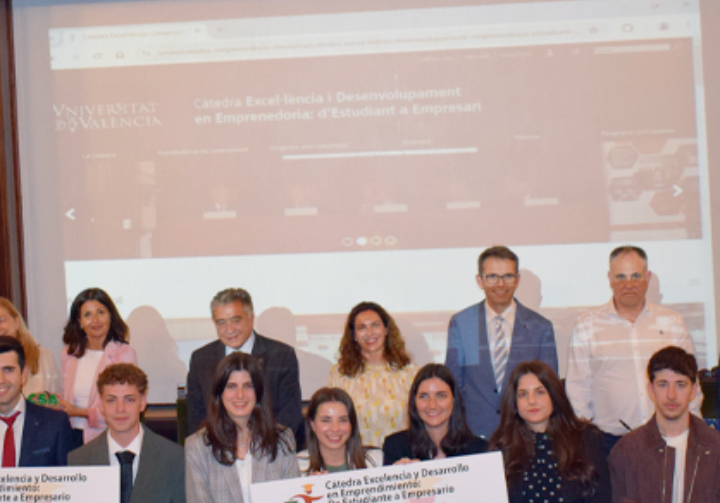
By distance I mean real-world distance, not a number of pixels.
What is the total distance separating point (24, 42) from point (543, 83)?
2.76 meters

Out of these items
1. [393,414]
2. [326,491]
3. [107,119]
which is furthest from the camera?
[107,119]

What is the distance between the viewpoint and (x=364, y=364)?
14.1ft

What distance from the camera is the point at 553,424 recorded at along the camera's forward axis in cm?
336

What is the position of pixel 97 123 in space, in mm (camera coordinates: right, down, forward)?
(-1418, -697, 5454)

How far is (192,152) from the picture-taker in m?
5.49

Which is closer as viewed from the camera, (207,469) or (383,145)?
(207,469)

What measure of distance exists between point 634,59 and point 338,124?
1.56m

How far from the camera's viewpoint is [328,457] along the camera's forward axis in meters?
3.31

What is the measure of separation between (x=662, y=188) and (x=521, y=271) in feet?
2.71

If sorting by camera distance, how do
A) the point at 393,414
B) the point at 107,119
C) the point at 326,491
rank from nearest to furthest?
the point at 326,491
the point at 393,414
the point at 107,119

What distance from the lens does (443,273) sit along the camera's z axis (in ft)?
18.3

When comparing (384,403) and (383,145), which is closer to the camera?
(384,403)

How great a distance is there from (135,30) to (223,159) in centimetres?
84

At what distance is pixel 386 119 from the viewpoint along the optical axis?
218 inches

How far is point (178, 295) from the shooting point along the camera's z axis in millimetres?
5501

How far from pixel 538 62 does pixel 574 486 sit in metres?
2.87

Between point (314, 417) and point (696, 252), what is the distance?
9.91ft

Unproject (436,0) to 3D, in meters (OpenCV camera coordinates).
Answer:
(0.39, -1.31, 5.56)

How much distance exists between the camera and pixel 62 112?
5441 millimetres

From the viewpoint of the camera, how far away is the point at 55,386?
4.64 metres

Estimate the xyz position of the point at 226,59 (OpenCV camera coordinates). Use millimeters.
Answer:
(-717, -1027, 5493)
